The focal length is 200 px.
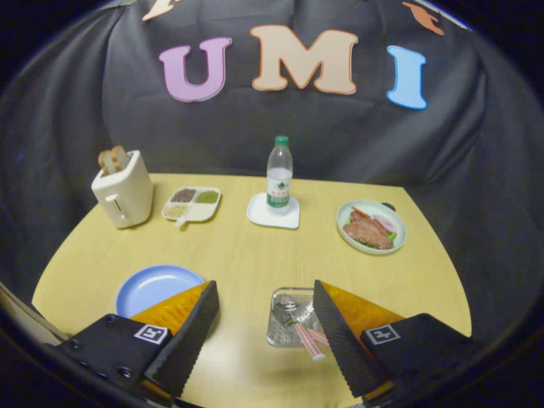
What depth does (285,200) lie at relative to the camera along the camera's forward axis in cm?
50.7

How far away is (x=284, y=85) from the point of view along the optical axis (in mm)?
516

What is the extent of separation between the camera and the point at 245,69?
0.488m

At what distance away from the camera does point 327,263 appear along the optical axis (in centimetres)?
40.3

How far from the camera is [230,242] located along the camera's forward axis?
1.497 feet

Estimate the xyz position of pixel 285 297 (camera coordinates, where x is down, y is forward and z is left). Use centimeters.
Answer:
(18.7, 32.1, -2.3)

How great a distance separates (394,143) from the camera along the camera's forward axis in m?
0.571

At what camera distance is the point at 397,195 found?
2.025ft

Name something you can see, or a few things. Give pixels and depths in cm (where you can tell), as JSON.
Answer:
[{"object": "table", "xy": [244, 247], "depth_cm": 44.4}, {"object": "wire holder", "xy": [281, 337]}, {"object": "blue plate", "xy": [154, 287], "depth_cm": 32.7}]

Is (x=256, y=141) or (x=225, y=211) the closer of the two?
(x=225, y=211)

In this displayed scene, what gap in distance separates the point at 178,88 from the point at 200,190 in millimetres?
432

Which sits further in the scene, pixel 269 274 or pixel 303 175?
pixel 303 175

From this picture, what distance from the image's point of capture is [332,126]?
1.921ft

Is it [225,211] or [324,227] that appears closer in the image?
[324,227]

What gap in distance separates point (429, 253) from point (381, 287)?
0.652 feet

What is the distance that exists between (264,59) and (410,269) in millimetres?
760

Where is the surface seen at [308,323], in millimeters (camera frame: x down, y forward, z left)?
(226, 276, -60)

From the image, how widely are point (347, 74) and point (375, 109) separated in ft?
0.517
